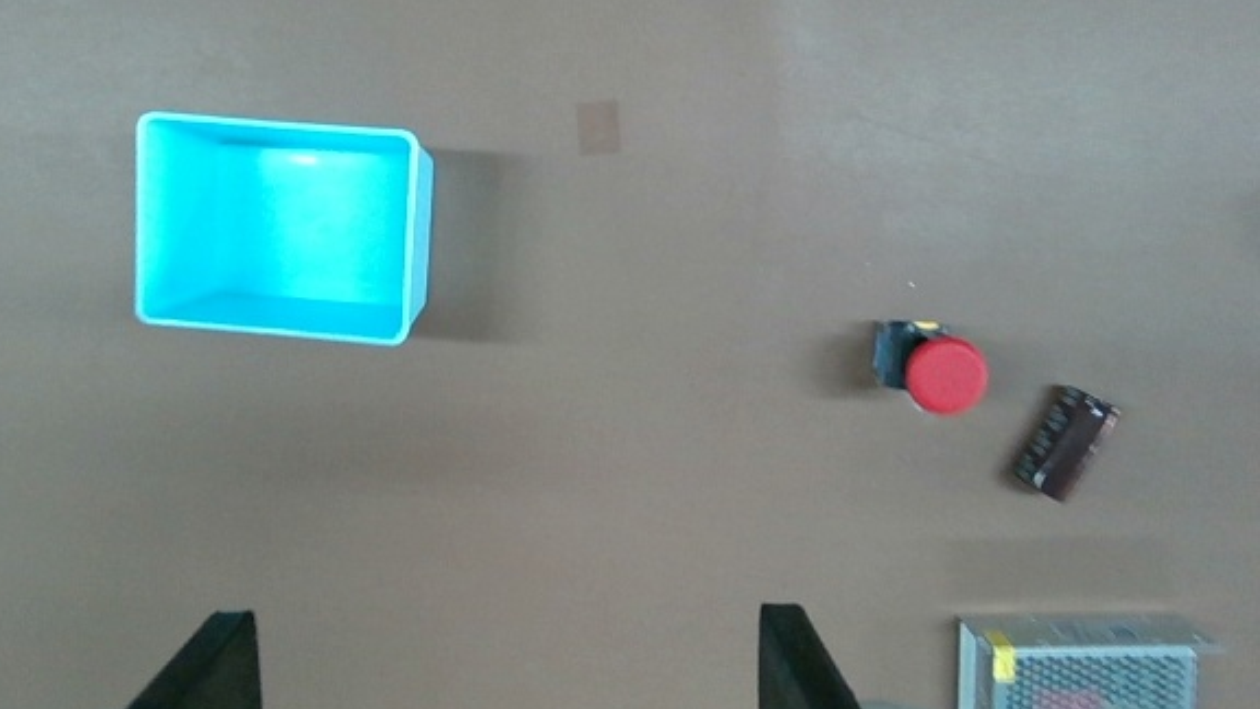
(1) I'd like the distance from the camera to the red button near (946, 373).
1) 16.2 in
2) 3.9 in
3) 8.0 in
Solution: 1
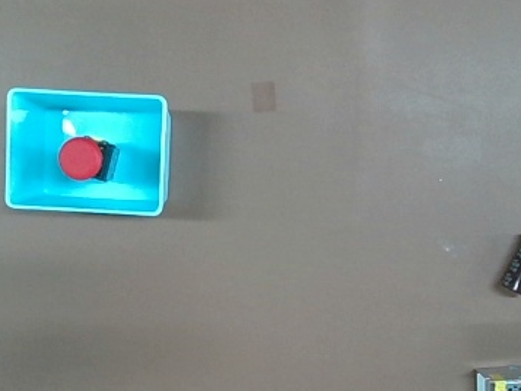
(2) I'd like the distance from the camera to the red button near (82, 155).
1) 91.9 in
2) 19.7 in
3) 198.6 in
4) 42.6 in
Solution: 2
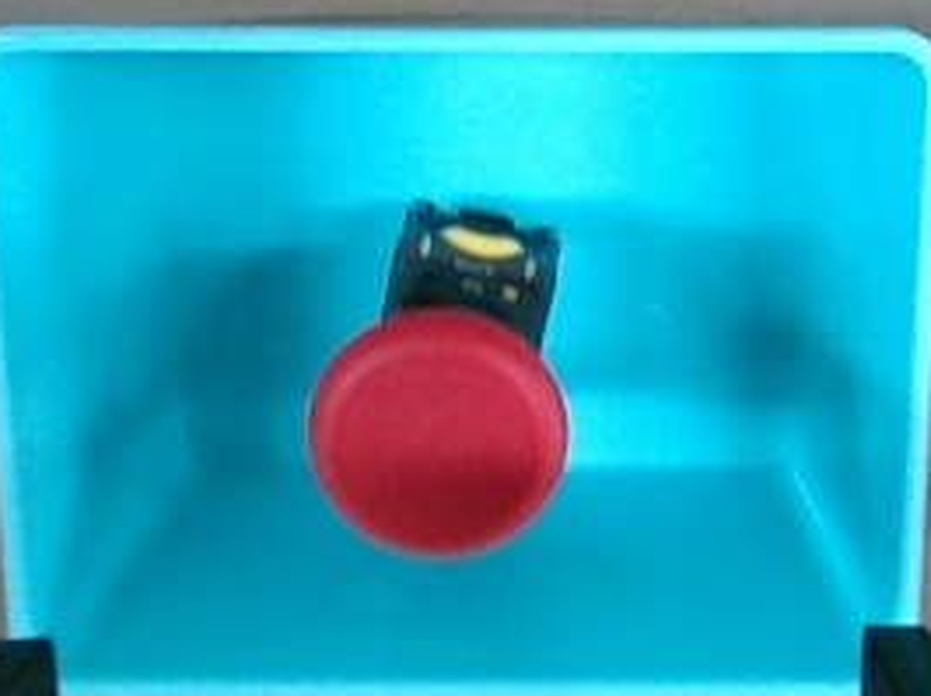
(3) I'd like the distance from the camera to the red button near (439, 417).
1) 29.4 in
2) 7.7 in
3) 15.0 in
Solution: 2
